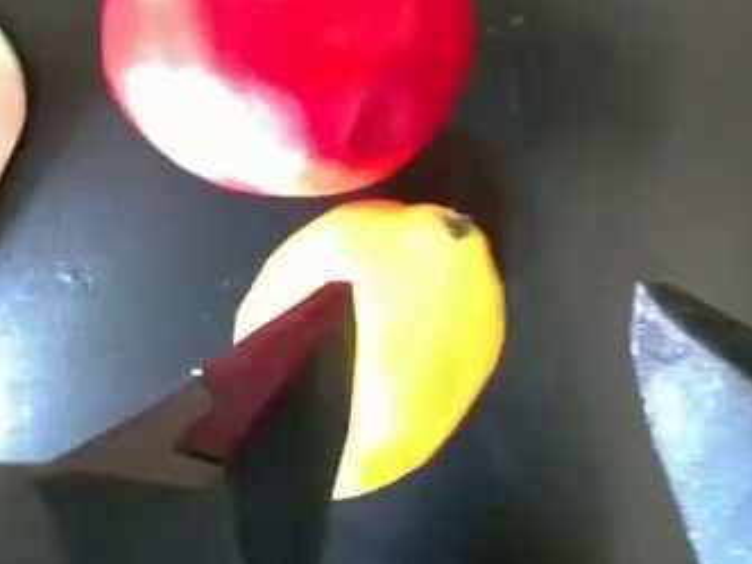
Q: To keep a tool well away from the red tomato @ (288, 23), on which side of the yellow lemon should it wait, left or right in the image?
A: right
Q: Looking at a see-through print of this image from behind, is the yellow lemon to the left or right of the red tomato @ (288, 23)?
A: left
